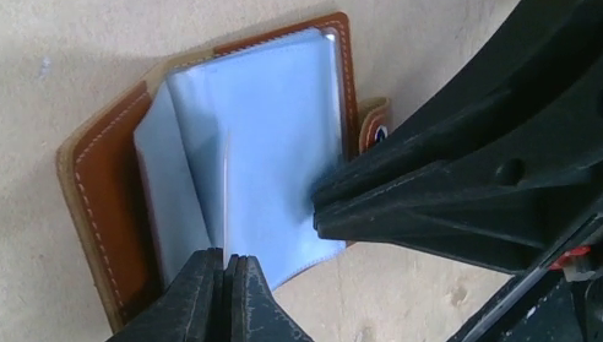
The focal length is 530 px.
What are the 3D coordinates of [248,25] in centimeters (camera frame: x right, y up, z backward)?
(-2.0, 5.3, -19.0)

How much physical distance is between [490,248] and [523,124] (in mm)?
62

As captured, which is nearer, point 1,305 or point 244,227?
point 1,305

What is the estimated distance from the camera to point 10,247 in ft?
0.520

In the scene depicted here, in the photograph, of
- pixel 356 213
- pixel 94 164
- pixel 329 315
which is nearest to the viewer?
pixel 94 164

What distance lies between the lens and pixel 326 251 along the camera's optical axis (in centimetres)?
22.6

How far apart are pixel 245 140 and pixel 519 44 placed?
3.60 inches

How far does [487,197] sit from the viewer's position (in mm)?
182

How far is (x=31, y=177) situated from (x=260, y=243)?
3.39 inches

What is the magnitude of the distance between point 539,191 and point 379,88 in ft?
0.275

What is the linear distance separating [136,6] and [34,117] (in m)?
0.047

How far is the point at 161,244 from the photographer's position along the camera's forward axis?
178mm

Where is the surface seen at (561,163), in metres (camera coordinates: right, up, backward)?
(0.068, 0.002, -0.144)

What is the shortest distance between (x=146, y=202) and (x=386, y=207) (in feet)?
0.273

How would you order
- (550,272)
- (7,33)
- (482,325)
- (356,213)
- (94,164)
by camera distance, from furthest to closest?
(550,272) > (482,325) > (356,213) > (94,164) > (7,33)

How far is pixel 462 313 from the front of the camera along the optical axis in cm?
32.3

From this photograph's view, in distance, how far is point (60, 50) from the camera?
0.506 feet

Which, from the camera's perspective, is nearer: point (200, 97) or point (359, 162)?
point (200, 97)

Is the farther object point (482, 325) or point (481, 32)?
point (482, 325)

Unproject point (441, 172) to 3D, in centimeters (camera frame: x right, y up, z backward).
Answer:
(4.5, 0.0, -17.3)

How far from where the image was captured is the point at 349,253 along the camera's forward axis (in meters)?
0.252

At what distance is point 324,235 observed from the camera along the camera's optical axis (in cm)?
21.1

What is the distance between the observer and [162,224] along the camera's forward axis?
0.177 meters
